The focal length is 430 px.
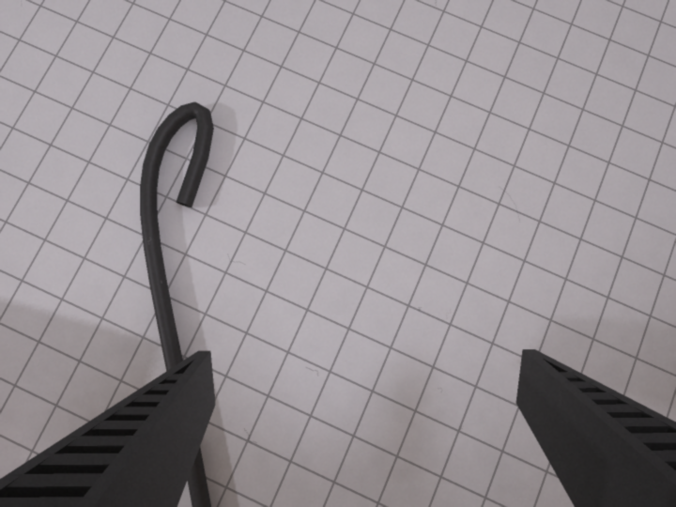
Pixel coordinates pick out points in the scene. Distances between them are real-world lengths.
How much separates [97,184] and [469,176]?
16.3 centimetres

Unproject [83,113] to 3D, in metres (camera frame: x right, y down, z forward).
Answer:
(-0.113, -0.062, 0.191)

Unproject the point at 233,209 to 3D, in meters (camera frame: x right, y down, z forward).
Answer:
(-0.045, -0.019, 0.186)

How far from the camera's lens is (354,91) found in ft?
0.638

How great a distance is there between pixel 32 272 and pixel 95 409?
63 millimetres

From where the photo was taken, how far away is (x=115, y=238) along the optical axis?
0.183m

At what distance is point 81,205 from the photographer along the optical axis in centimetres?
18.5

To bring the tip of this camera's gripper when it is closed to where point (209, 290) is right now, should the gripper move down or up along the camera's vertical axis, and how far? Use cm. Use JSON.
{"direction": "up", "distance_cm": 1.9}

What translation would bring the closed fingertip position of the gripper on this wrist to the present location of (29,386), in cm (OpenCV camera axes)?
(-13.3, 1.9, 5.3)

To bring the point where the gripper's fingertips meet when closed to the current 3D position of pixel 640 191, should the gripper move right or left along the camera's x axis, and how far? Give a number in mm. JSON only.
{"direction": "right", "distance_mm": 125}

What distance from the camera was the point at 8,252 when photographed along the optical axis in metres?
0.182

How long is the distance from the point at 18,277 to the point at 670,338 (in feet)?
0.901

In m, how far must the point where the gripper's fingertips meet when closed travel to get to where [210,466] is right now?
0.091

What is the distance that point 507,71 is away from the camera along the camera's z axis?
197 millimetres

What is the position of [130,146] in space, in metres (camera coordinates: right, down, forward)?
(-0.091, -0.047, 0.189)

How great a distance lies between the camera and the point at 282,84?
7.66 inches

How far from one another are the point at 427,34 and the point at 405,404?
0.543ft

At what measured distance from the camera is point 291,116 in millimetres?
192

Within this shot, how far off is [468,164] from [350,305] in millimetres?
81

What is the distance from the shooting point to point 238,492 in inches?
6.64

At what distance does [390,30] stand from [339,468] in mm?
193

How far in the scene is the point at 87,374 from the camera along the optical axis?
6.87 inches
